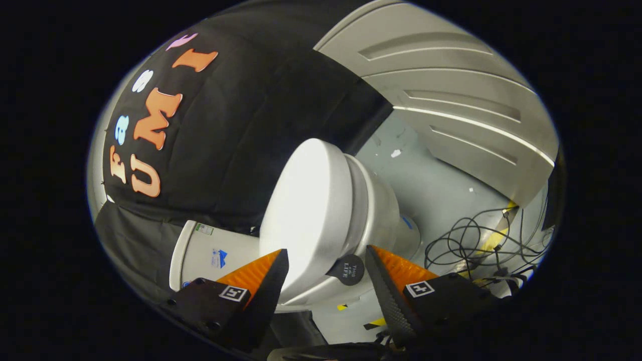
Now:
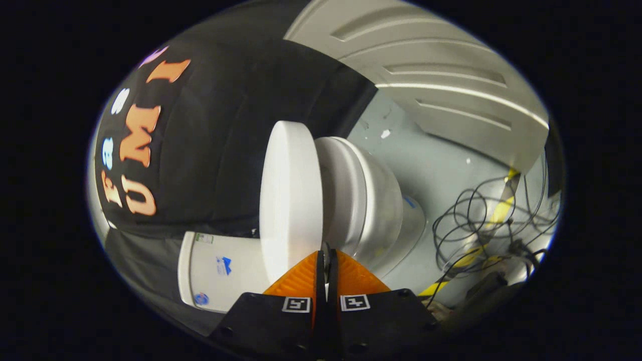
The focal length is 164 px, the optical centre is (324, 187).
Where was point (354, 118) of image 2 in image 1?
[367, 134]
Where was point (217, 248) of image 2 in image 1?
[215, 240]
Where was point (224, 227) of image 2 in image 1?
[223, 222]
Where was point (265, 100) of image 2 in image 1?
[285, 104]
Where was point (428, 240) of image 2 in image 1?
[418, 260]
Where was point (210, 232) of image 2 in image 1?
[210, 223]
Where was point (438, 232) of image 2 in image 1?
[429, 254]
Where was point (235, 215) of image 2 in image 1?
[237, 211]
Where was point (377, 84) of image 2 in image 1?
[395, 106]
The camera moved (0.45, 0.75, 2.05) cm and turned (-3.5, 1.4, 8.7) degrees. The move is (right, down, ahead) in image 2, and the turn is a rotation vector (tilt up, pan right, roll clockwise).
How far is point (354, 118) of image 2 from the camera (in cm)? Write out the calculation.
In image 1: (367, 134)
Lens distortion: too large to triangulate
Depth: about 94.0 cm
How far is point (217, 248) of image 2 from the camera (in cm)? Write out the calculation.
In image 1: (215, 240)
Lens distortion: too large to triangulate
Depth: about 41.5 cm
